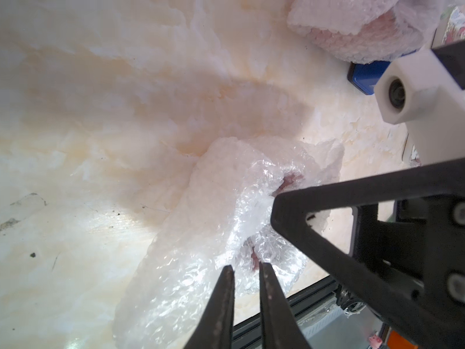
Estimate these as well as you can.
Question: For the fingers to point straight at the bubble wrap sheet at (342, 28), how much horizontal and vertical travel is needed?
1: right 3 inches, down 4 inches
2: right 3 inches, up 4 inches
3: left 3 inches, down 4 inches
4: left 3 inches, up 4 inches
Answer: 2: right 3 inches, up 4 inches

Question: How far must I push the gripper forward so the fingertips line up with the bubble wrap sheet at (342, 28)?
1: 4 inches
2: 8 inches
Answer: 1: 4 inches

